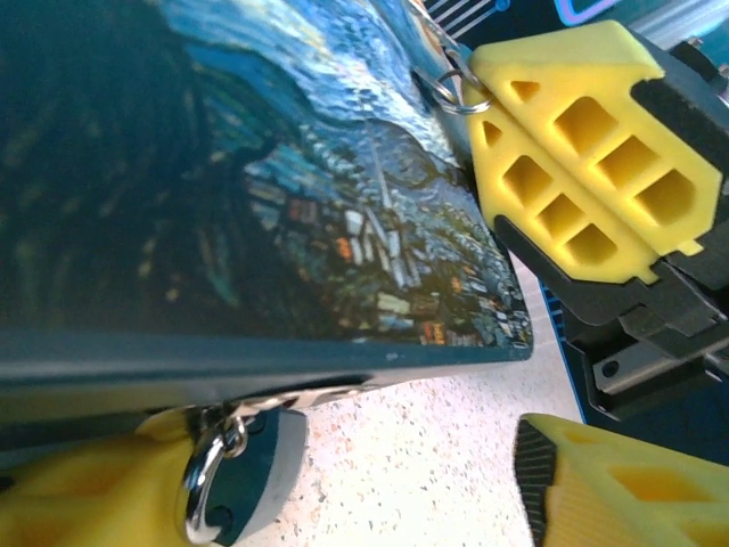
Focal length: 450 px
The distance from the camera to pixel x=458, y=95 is 11.6 centimeters.
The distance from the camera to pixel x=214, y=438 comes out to 7.2 centimeters.
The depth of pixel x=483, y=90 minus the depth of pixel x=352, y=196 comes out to 4.2 centimeters.
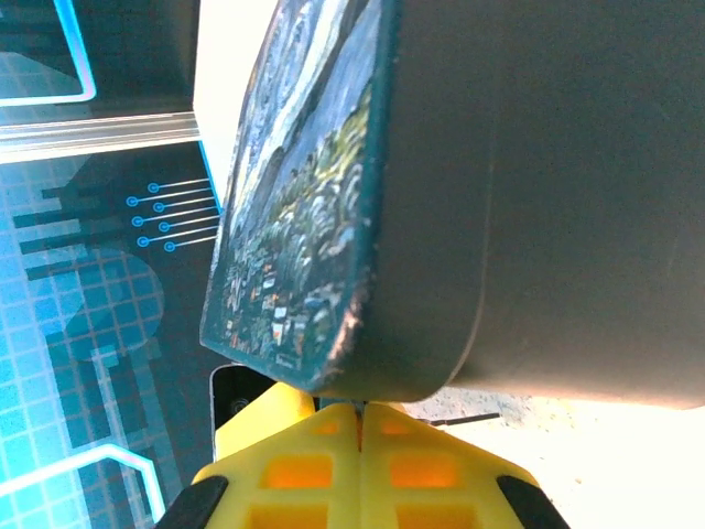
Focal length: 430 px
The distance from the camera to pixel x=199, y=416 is 70.3 centimeters.
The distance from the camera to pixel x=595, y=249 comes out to 6.4 centimeters.
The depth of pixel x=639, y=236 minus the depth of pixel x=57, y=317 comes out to -59.0 centimeters.
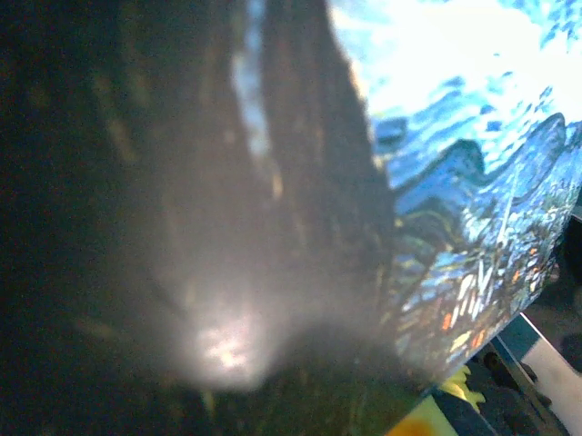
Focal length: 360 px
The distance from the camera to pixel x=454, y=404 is 5.7 centimeters.
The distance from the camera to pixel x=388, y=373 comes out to 5.3 centimeters.
